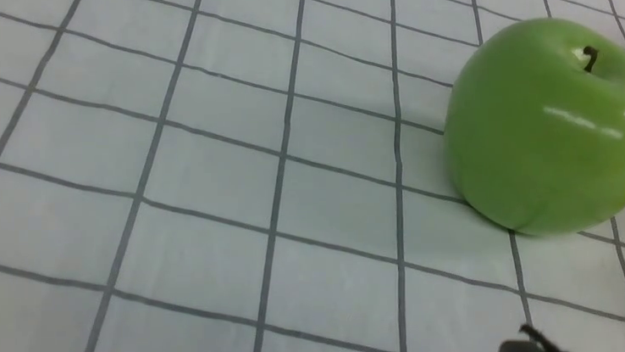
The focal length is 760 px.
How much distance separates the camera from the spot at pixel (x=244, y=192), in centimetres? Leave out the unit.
27
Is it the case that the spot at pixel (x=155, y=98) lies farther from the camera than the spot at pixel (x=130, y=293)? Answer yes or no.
yes
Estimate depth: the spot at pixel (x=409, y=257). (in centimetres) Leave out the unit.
27
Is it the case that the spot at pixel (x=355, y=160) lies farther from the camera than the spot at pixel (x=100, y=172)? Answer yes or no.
yes
